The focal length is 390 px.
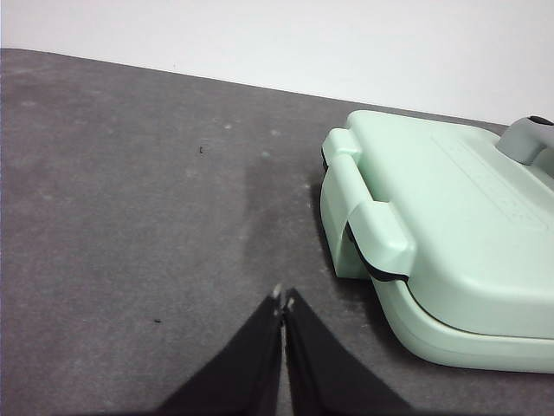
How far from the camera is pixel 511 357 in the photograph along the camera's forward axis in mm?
236

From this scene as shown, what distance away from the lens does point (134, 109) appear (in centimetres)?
51.3

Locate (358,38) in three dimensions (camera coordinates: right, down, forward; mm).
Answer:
(127, -286, 666)

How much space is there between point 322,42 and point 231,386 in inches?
26.50

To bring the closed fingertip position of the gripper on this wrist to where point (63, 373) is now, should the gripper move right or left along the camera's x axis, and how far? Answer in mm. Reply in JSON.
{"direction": "left", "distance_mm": 119}

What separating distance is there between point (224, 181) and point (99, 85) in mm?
295

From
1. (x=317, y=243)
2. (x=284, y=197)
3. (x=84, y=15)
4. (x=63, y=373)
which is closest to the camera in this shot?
(x=63, y=373)

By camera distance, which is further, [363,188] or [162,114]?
[162,114]

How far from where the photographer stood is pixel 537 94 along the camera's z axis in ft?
2.450

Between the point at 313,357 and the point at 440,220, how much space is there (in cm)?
18.5

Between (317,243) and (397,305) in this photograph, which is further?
(317,243)

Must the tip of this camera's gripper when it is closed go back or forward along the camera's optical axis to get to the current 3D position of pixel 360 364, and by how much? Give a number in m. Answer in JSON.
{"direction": "back", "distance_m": 0.044}

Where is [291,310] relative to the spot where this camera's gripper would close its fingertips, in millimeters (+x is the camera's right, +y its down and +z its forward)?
(1, -3, -19)

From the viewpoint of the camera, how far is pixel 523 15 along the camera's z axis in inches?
26.05

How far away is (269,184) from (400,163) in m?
0.157

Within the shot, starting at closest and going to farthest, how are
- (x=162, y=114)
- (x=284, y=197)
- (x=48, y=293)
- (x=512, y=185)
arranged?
(x=48, y=293) < (x=512, y=185) < (x=284, y=197) < (x=162, y=114)

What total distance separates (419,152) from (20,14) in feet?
2.101

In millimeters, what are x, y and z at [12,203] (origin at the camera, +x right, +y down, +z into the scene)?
(-218, -4, 318)

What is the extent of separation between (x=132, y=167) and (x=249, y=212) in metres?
0.130

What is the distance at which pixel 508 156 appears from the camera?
35.2 centimetres

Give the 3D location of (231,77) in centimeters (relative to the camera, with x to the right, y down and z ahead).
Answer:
(-9.0, -22.7, 68.5)

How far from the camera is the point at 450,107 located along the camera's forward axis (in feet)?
2.454

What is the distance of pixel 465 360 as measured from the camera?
238mm

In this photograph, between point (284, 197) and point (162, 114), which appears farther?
point (162, 114)

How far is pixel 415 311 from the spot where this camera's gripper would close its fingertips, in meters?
0.126

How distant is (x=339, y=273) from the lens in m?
0.307

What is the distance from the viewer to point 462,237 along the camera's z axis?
0.760 feet
